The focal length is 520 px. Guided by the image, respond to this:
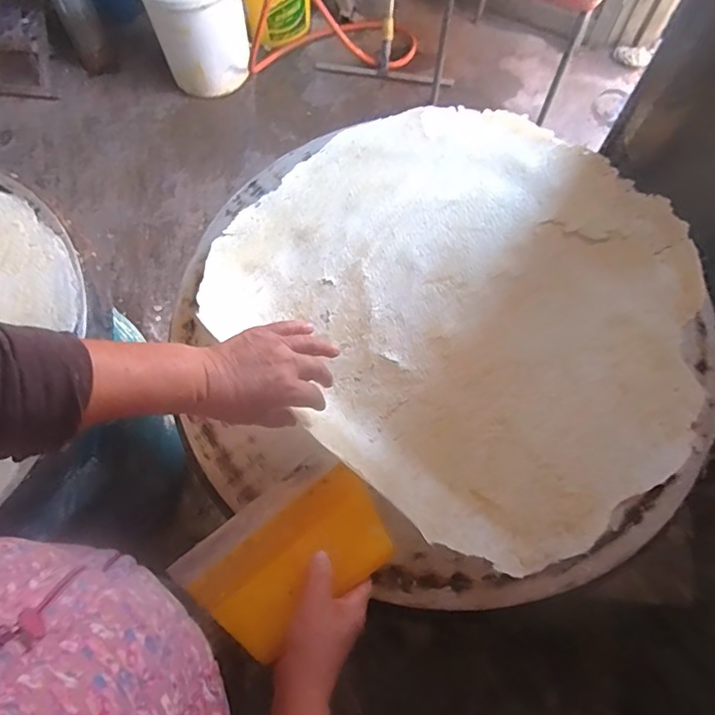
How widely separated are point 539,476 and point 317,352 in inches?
10.78

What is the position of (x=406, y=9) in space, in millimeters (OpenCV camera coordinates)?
(168, -1224, 1933)

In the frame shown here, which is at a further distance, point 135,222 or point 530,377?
point 135,222

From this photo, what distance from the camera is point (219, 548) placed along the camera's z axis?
0.477 metres

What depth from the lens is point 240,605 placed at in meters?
0.448

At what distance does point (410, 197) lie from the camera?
0.700m

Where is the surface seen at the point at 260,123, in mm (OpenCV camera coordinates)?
(-332, -788, 1803)

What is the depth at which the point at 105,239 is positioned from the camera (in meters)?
1.586

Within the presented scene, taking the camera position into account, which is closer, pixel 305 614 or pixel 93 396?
pixel 93 396

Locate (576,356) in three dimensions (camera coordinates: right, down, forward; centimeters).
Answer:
(24.7, 0.0, 60.8)

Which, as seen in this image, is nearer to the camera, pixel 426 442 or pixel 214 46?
pixel 426 442

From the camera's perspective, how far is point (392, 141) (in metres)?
0.735

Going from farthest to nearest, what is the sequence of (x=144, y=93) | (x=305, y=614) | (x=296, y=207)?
(x=144, y=93), (x=296, y=207), (x=305, y=614)

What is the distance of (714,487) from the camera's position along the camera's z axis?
91.8 centimetres

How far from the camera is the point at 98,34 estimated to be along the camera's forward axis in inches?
71.50

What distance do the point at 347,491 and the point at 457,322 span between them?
248 mm

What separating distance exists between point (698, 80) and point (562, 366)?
40.1 cm

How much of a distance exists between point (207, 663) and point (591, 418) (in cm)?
45.4

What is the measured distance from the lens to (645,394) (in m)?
0.596

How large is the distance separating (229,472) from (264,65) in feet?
5.752

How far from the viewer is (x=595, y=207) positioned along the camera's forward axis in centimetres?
68.5

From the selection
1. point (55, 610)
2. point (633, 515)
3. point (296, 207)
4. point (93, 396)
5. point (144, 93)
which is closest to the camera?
point (55, 610)

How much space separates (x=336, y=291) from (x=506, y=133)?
33.0 centimetres
